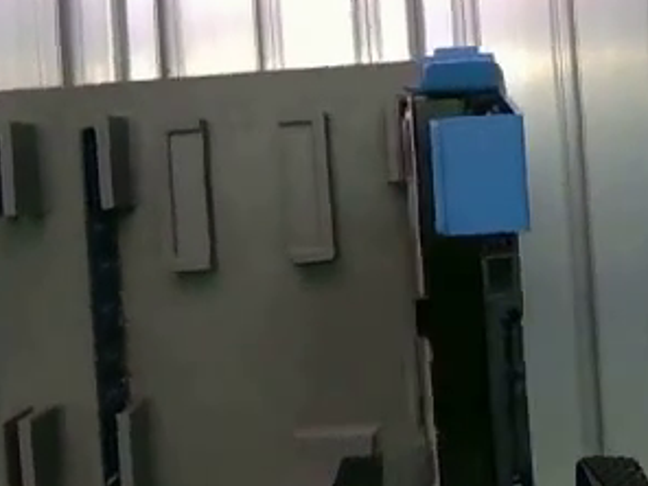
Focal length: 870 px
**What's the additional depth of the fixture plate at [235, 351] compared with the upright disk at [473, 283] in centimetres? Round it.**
Roughly 16 cm

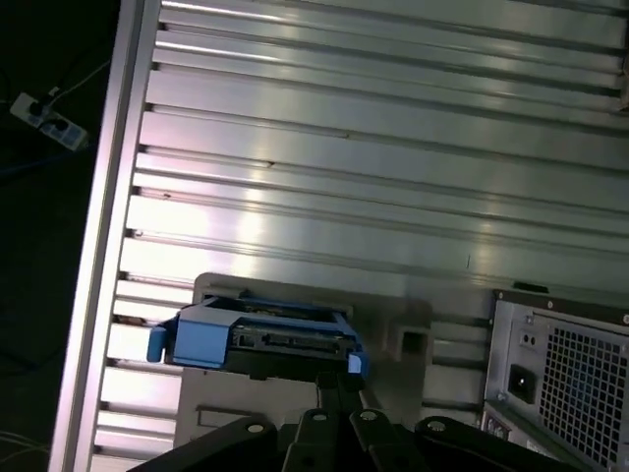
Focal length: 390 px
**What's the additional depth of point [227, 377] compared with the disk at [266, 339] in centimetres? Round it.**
Roughly 14 cm

